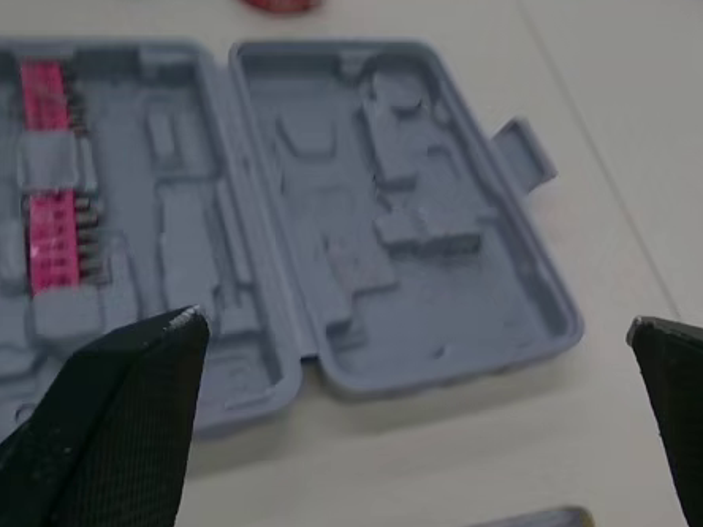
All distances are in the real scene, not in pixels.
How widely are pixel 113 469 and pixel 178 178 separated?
8.82 inches

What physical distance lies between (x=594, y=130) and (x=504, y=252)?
14.4 centimetres

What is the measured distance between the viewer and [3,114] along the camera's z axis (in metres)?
0.275

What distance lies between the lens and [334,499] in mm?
224

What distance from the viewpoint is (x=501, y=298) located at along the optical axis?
288 millimetres

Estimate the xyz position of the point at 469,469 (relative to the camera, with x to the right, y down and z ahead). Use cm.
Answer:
(4.7, 8.2, 24.2)

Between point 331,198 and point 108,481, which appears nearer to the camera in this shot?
point 108,481

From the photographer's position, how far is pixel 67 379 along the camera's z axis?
69 mm

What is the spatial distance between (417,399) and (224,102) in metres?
0.168

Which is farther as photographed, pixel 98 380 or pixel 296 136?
pixel 296 136

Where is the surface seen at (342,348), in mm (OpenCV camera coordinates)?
(-4, 35, 252)

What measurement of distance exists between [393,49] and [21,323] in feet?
0.766

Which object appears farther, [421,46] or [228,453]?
[421,46]

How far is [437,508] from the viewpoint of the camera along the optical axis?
0.757 ft

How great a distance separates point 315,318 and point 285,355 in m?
0.019

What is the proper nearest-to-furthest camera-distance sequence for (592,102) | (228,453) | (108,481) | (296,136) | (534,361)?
(108,481) < (228,453) < (534,361) < (296,136) < (592,102)

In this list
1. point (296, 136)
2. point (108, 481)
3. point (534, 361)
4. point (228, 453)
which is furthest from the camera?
point (296, 136)

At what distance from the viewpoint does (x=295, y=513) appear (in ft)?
0.718

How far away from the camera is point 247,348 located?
24.1 centimetres

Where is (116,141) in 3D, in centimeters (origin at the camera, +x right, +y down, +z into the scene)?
(-10.5, -5.4, 28.2)

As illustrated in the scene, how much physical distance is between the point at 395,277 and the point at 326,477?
0.305 feet

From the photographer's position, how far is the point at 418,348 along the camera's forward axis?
0.262 m

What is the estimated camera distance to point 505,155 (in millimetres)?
321
